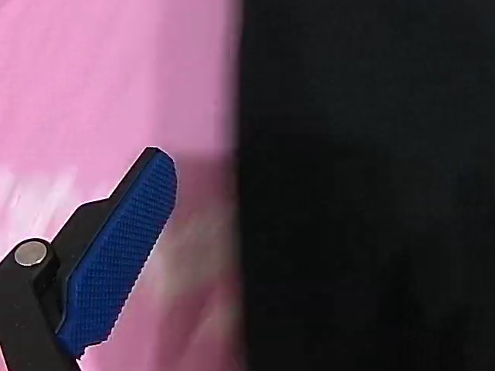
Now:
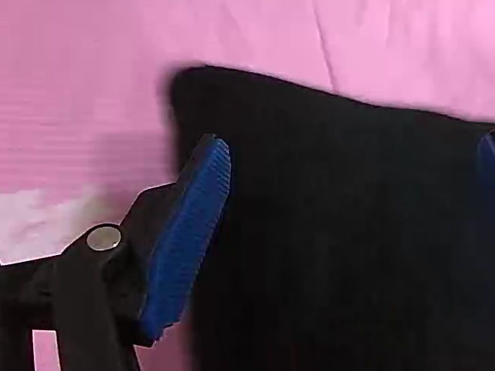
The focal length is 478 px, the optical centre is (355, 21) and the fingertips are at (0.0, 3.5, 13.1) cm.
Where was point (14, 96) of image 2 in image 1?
[47, 75]
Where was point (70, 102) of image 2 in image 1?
[111, 79]
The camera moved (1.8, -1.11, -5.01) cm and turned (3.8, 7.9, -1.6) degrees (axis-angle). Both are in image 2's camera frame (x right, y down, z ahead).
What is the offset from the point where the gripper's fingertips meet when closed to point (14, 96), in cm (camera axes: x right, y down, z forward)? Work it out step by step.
Same point in image 1: (47, 75)
Lens distortion: too large to triangulate
Depth by eye ~ 23.8 cm
Right of the camera ~ -21.1 cm
Down from the camera ~ 4.7 cm
From the fingertips = (right, down, depth) - fingertips = (-21.1, 4.7, 23.8) - (0.0, 3.5, 13.1) = (-21.1, 1.2, 10.7) cm
Between the fingers? no
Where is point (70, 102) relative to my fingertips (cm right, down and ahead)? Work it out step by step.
Same point in image 1: (111, 79)
Lens distortion: too large to triangulate
Depth by eye ~ 25.0 cm
Right of the camera ~ -17.3 cm
Down from the camera ~ 5.0 cm
From the fingertips = (right, down, depth) - fingertips = (-17.3, 5.0, 25.0) - (0.0, 3.5, 13.1) = (-17.3, 1.5, 11.9) cm
Between the fingers? no
